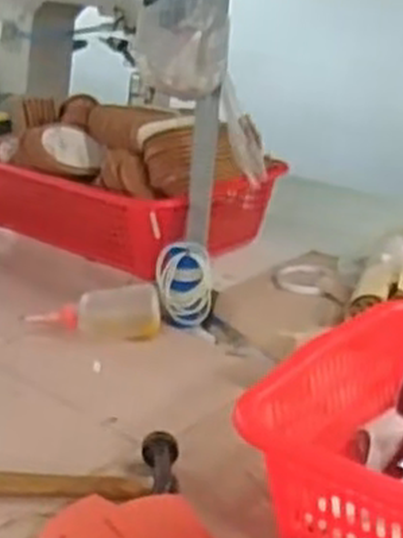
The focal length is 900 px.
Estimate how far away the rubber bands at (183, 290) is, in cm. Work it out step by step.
Opposite edges: (180, 241), (188, 328)
Real size ≈ 10.9 cm
Size in the image = √((188 − 180)² + (328 − 241)²) = 87 px
Distance = focal length × real size / size in the image = 900 × 10.9 / 87 = 112.8 cm
